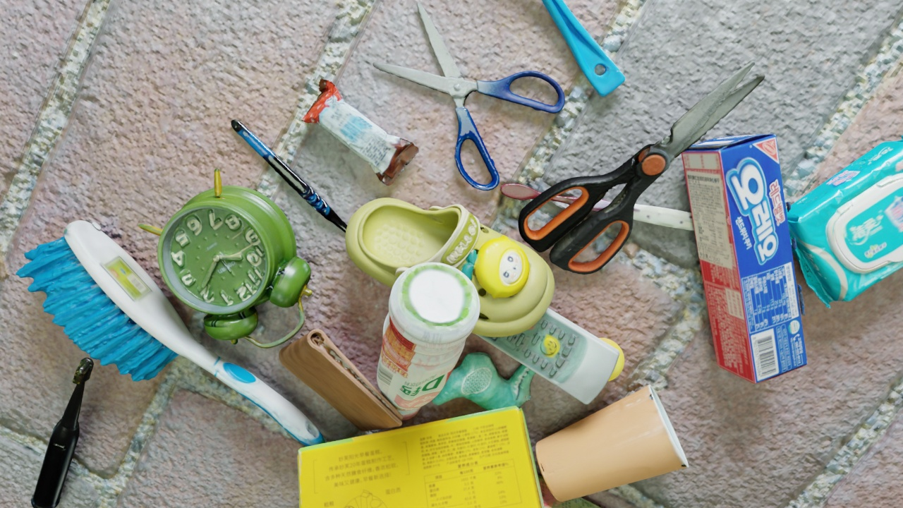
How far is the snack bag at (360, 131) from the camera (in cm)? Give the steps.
Edges: (315, 101), (404, 167)
Real size parallel to the image plane ≈ 9.8 cm
Size in pixels = √((404 - 315)² + (167 - 101)²) = 111 px
Focal length ≈ 650 px
Distance = focal length × real size / size in pixels = 650 × 9.8 / 111 = 57.4 cm
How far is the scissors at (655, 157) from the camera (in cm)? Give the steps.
Edges: (522, 238), (764, 76)
Real size parallel to the image plane ≈ 24.2 cm
Size in pixels = √((764 - 522)² + (238 - 76)²) = 291 px
Distance = focal length × real size / size in pixels = 650 × 24.2 / 291 = 54.1 cm
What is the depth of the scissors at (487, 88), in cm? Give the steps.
Edges: (417, 2), (548, 112)
Real size parallel to the image plane ≈ 14.8 cm
Size in pixels = √((548 - 417)² + (112 - 2)²) = 171 px
Distance = focal length × real size / size in pixels = 650 × 14.8 / 171 = 56.3 cm
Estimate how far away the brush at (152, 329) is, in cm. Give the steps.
Edges: (70, 223), (314, 444)
Real size parallel to the image plane ≈ 30.9 cm
Size in pixels = √((314 - 70)² + (444 - 223)²) = 329 px
Distance = focal length × real size / size in pixels = 650 × 30.9 / 329 = 61.0 cm
